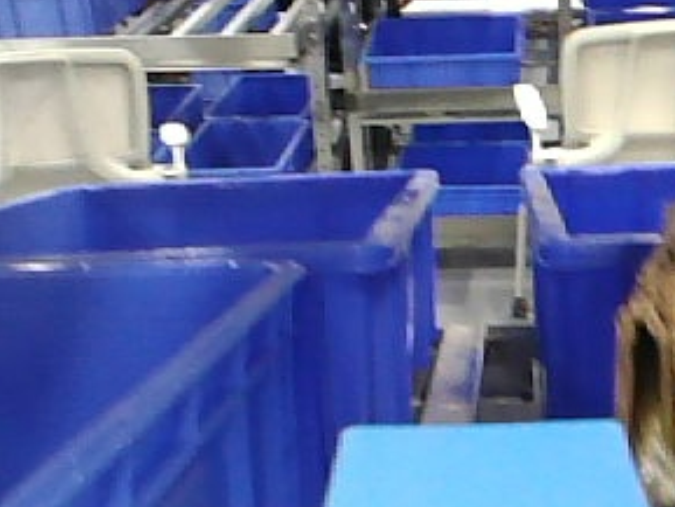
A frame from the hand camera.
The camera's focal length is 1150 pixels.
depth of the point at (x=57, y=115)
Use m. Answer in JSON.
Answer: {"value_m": 1.952}
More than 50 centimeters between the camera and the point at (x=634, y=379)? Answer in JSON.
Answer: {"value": false}
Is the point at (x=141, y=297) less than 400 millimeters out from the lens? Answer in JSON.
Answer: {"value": false}
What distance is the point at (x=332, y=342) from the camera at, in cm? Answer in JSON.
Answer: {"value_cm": 65.5}
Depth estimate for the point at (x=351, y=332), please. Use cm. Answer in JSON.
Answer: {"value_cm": 65.4}
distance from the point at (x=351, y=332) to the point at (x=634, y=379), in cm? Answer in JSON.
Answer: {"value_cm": 34.1}
